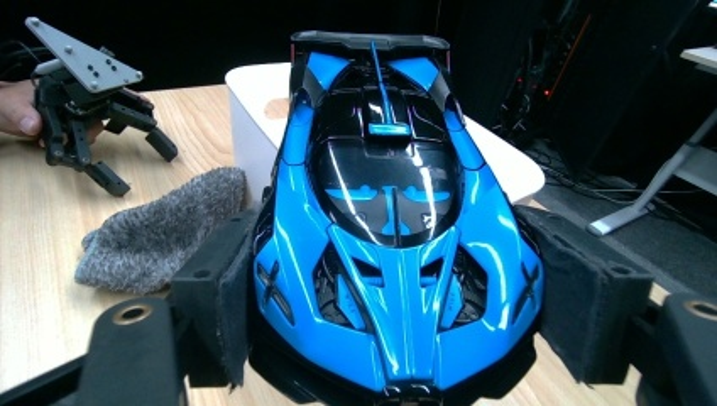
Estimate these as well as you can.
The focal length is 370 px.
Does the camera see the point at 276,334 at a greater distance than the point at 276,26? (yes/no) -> no
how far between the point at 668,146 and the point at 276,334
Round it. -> 2.3m
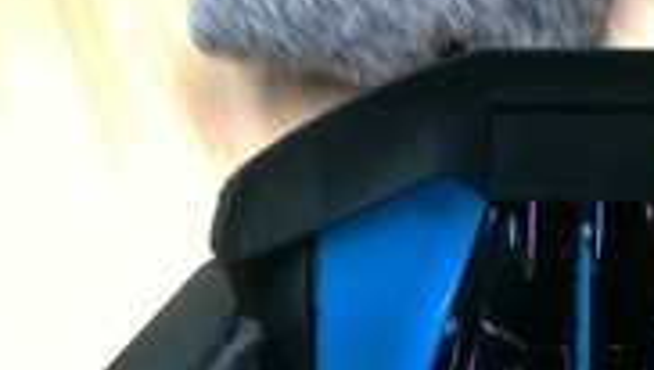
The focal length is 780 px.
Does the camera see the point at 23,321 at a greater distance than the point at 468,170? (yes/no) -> yes
